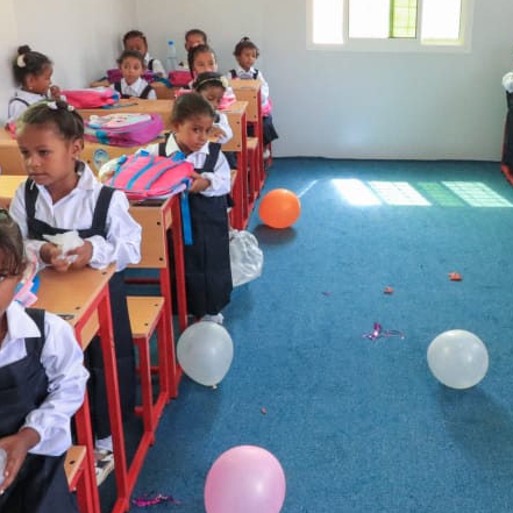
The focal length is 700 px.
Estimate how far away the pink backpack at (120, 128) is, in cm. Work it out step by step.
Edge pixels: (85, 129), (164, 129)
True size ≈ 40.5 cm
Size in the image = 164 - 85 = 79 px
Depth = focal length * true size / size in the image = 700 * 40.5 / 79 = 358.9 cm
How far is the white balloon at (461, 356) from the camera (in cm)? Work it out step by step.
Edge pixels: (426, 359), (489, 359)
True size ≈ 25.3 cm
Size in the image = 489 - 426 = 63 px
Depth = focal length * true size / size in the image = 700 * 25.3 / 63 = 281.1 cm
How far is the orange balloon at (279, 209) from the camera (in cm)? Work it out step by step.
Edge pixels: (257, 209), (300, 209)
True size ≈ 27.8 cm
Size in the image = 300 - 257 = 43 px
Depth = focal length * true size / size in the image = 700 * 27.8 / 43 = 452.6 cm
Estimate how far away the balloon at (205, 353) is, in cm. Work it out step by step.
Edge pixels: (207, 320), (207, 387)
True size ≈ 26.7 cm
Size in the image = 387 - 320 = 67 px
Depth = focal length * true size / size in the image = 700 * 26.7 / 67 = 279.0 cm
